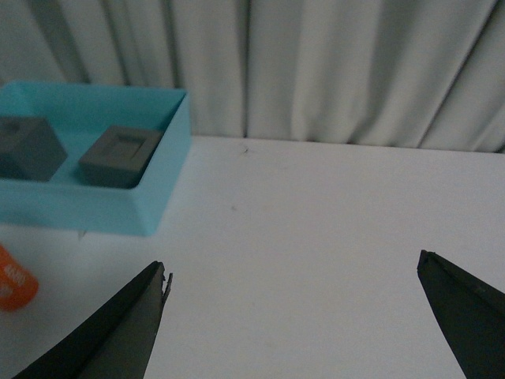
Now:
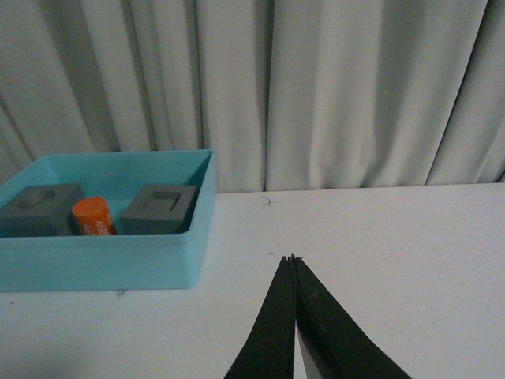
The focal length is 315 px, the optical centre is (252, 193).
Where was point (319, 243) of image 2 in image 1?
[285, 203]
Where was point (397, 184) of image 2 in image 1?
[388, 144]
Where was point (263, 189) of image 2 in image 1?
[244, 135]
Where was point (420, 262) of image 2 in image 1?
[382, 235]
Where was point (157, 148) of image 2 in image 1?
[129, 82]
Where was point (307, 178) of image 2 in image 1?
[290, 128]
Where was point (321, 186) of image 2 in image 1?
[305, 138]
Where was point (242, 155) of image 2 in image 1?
[221, 98]
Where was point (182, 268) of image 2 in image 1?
[136, 219]
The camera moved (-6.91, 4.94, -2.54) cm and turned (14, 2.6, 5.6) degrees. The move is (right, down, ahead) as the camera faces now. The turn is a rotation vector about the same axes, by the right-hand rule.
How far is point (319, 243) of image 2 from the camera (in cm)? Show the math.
Same point in image 1: (285, 203)
Lens distortion: small
Without the rotation = (285, 203) rotated by (-14, -2.6, -5.6) degrees = (276, 279)
Parallax in x = 276 - 319 = -43 px
Pixels from centre = 276 - 252 = 24 px
Depth = (focal length * move right - pixels from centre * move ahead) / parallax = (315 * (-6.91) - 24 * (-2.54)) / (-43) = (-2176.65 - (-60.96)) / (-43) = -2115.69 / (-43) = 49.2 cm
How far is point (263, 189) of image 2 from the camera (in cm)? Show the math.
Same point in image 1: (244, 135)
Lens distortion: small
Without the rotation = (244, 135) rotated by (-14, -2.6, -5.6) degrees = (228, 214)
Parallax in x = 228 - 263 = -35 px
Pixels from centre = 228 - 252 = -24 px
Depth = (focal length * move right - pixels from centre * move ahead) / parallax = (315 * (-6.91) - (-24) * (-2.54)) / (-35) = (-2176.65 - 60.96) / (-35) = -2237.61 / (-35) = 63.9 cm
